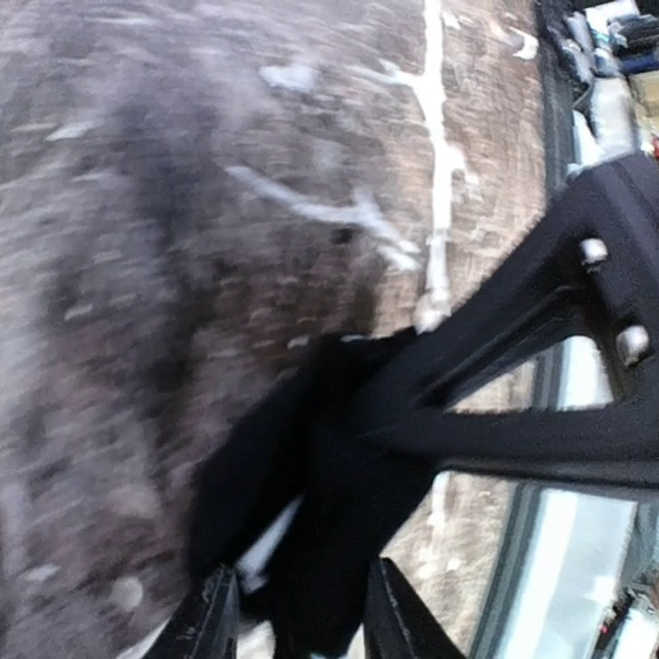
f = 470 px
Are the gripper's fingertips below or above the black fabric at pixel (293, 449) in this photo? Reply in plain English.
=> The gripper's fingertips appear below the black fabric at pixel (293, 449) in the photo.
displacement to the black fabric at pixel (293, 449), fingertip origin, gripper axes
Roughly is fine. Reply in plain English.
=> Roughly 2 millimeters left, 14 millimeters up and 29 millimeters forward.
